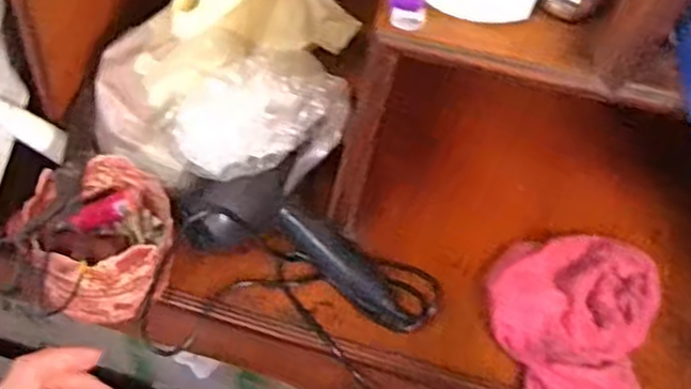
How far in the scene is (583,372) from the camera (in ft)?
2.235

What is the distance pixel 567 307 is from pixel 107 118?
1.458ft

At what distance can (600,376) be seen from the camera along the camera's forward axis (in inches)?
26.82

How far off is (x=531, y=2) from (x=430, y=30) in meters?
0.064

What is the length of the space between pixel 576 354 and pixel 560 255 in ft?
0.344

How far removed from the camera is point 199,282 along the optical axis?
709 millimetres

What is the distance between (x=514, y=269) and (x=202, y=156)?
30.8cm

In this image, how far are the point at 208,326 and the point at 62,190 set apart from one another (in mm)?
227

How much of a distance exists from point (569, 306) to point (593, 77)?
26.6 centimetres

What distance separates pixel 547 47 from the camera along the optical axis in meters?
0.529

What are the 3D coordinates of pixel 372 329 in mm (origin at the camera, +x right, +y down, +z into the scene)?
(21, 122, 704)

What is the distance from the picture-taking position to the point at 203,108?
2.220 ft

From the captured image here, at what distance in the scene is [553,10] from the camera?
528 millimetres

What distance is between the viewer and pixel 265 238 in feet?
2.373

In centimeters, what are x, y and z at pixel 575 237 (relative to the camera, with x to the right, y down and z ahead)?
(21.2, 4.1, 77.4)

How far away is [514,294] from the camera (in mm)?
725

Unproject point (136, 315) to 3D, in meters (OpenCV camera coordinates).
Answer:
(-0.183, 0.106, 0.651)

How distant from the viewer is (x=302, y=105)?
0.642 metres
